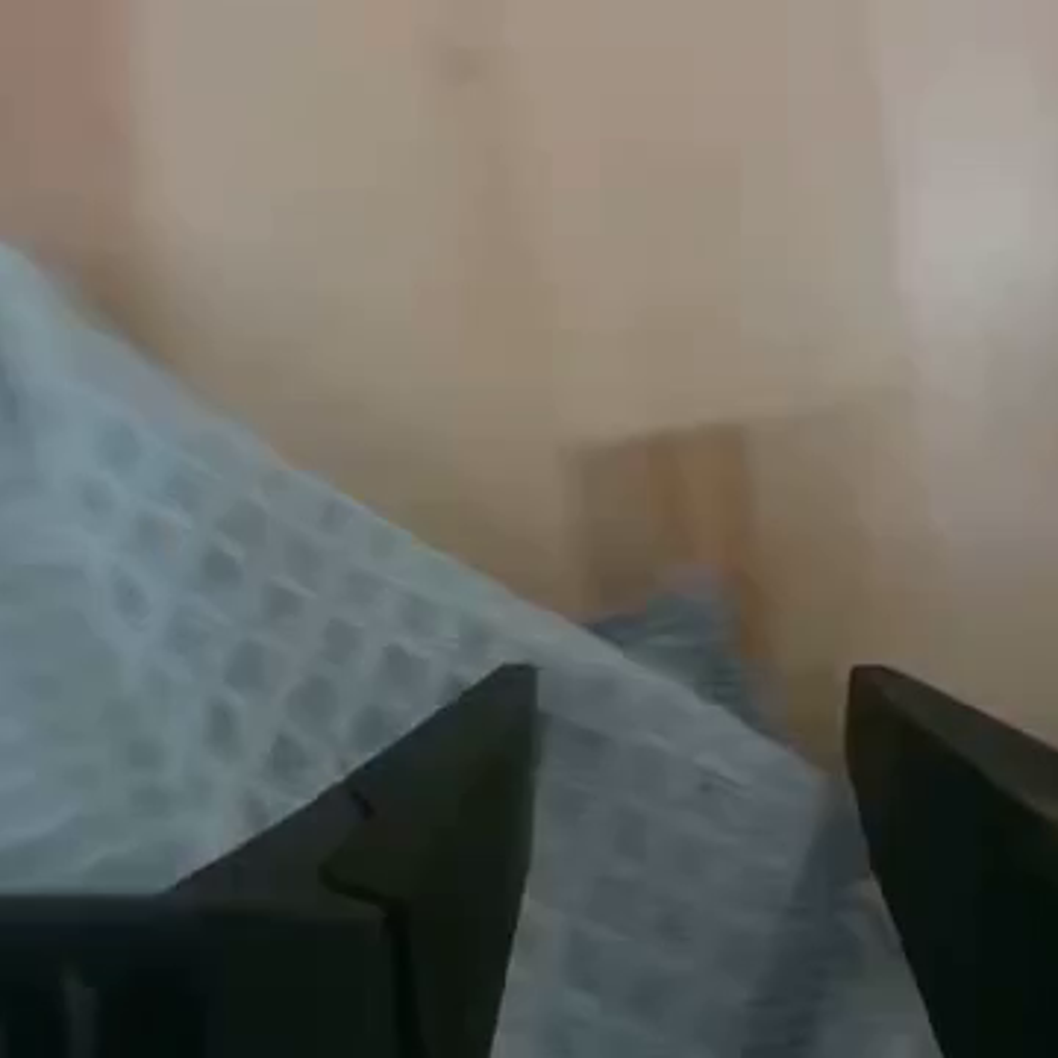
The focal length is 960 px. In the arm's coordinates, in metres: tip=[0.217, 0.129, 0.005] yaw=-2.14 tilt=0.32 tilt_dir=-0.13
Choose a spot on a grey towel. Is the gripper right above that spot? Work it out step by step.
Grey towel: at (630, 739)
Where the gripper would land: (696, 697)
Offset right in the image ≈ -0.007 m
Offset up in the image ≈ -0.004 m
Image right, in the arm's axes = (cos(yaw), sin(yaw)) = (cos(-2.14), sin(-2.14)) = (-0.539, -0.842)
Image up, in the arm's axes = (-sin(yaw), cos(yaw)) = (0.842, -0.539)
Move = offset right * image right + offset up * image up = -0.007 * (-0.539, -0.842) + (-0.004) * (0.842, -0.539) = (0.000, 0.008) m
New position = tip + move = (0.217, 0.129) + (0.000, 0.008) = (0.217, 0.137) m
Length of the move = sqrt(0.000^2 + 0.008^2) = 0.008 m
Lined up (within 0.02 m)? 0.008 < 0.02, so yes
